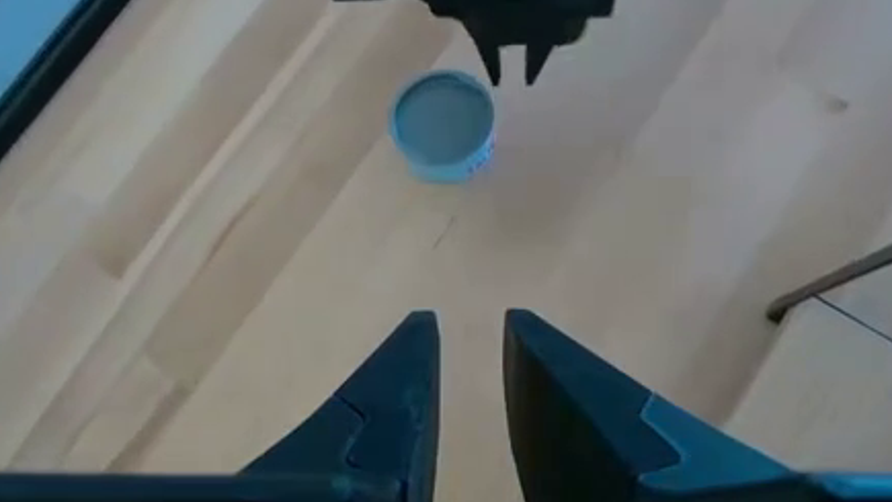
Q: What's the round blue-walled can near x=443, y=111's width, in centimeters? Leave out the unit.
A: 6.4
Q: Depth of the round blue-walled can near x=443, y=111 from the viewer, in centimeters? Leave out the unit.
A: 41.8
